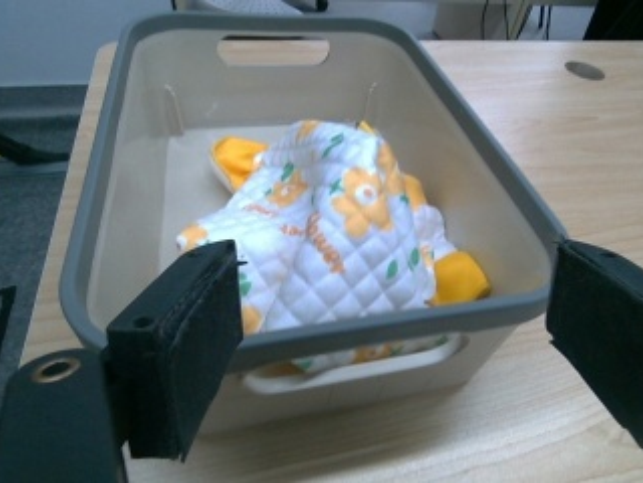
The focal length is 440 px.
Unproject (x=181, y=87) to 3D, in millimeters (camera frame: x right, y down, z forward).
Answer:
(-104, -115, 333)

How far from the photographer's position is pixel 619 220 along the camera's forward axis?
32.6 cm

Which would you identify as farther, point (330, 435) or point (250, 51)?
point (250, 51)

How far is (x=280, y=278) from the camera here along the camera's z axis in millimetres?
200

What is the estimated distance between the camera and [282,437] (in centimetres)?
20.6

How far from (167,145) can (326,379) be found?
0.800 feet

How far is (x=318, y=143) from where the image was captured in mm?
221

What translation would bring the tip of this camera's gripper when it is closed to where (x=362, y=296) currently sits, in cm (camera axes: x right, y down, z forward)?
(-0.1, 1.4, 5.8)

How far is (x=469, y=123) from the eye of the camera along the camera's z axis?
0.242 metres

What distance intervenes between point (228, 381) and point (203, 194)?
18.0 centimetres

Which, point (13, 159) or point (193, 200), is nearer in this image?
point (193, 200)

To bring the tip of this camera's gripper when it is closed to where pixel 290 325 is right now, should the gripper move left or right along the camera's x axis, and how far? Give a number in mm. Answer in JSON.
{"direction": "left", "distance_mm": 28}

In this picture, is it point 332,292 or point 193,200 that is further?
point 193,200

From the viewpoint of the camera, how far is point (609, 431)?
0.700 ft

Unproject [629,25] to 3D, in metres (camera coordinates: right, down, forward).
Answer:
(0.829, -0.582, 1.111)

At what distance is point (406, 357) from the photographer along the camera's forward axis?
178 mm

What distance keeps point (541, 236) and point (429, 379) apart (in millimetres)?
82

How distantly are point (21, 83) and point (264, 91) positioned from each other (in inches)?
54.54

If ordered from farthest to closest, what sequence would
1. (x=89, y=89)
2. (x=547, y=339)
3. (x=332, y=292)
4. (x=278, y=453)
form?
(x=89, y=89)
(x=547, y=339)
(x=278, y=453)
(x=332, y=292)

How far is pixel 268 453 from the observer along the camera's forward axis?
0.201 m

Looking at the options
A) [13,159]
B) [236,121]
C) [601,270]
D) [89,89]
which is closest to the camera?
[601,270]

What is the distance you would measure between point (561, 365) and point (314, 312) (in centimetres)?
16.4

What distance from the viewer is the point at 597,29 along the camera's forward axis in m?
1.216

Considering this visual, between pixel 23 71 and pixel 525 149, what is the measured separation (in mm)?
1507

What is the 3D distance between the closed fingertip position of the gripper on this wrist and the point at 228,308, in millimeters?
42

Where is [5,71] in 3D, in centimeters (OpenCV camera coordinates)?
(-93.1, -50.1, 134.2)

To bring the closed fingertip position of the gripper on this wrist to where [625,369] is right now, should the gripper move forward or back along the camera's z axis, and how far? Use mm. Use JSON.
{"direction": "back", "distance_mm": 40}
